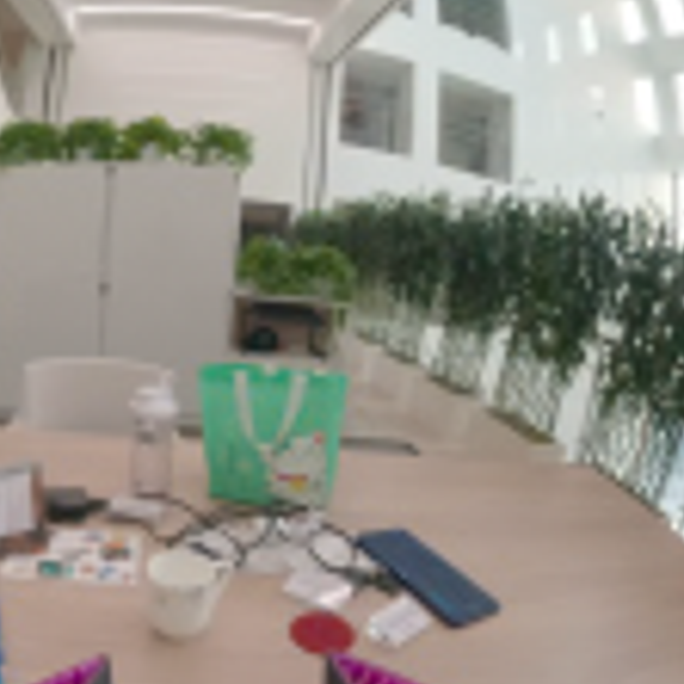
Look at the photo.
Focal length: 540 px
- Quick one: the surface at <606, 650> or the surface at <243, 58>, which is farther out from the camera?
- the surface at <243, 58>
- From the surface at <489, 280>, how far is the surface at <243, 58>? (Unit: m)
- about 5.54 m
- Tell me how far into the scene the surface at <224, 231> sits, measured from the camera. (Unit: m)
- about 3.20 m
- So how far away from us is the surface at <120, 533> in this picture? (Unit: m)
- about 0.79 m
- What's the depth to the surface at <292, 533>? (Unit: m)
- about 0.88 m
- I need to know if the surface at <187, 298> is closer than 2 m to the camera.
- no
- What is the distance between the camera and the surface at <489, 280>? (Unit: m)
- about 3.70 m
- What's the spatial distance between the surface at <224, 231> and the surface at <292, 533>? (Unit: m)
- about 2.60 m
